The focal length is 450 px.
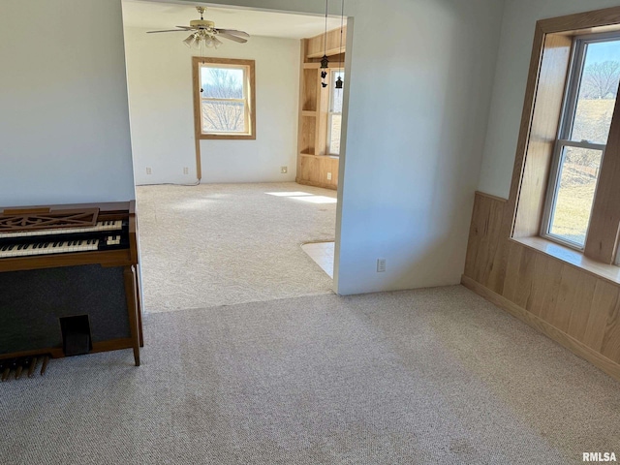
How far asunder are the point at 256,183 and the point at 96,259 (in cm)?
575

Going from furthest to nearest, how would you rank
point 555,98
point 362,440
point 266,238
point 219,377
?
point 266,238 → point 555,98 → point 219,377 → point 362,440

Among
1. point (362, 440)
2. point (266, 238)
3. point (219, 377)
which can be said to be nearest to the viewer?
point (362, 440)

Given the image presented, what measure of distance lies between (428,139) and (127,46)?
18.2 feet

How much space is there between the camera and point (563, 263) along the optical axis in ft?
9.12

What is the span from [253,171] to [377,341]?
5.58 m

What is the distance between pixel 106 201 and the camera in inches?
107

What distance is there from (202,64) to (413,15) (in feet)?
16.4

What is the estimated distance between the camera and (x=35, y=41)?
7.89 feet

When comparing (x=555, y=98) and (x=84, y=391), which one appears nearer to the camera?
(x=84, y=391)

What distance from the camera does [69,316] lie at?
7.88 ft

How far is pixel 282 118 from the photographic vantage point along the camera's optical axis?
25.6 ft

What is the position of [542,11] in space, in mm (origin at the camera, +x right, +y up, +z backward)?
(1480, 1407, -2828)

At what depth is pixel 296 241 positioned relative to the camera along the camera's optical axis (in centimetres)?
476

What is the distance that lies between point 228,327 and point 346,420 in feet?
3.68

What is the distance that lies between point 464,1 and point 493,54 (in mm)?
432

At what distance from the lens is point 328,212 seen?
5996 millimetres

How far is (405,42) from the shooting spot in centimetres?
306

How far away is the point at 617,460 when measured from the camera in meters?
1.88

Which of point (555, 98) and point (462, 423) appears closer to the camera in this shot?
point (462, 423)

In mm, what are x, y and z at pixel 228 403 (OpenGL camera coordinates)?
(-399, -834, -2172)

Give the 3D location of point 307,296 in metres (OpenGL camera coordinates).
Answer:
(-0.02, -0.49, -3.41)

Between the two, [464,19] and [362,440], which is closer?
[362,440]
